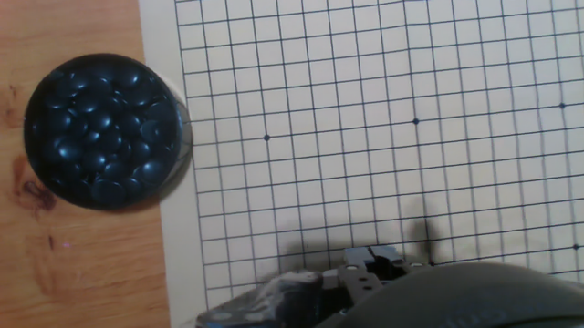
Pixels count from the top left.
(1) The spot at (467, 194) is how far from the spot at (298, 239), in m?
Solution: about 0.166 metres
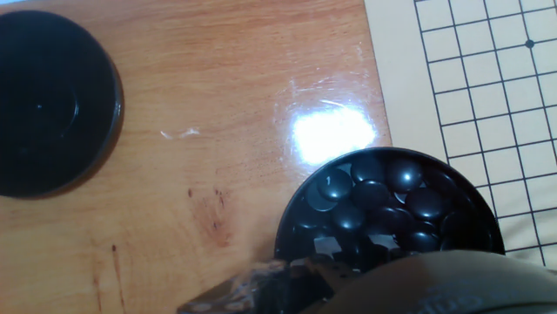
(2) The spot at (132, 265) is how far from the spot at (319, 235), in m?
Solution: about 0.138 metres
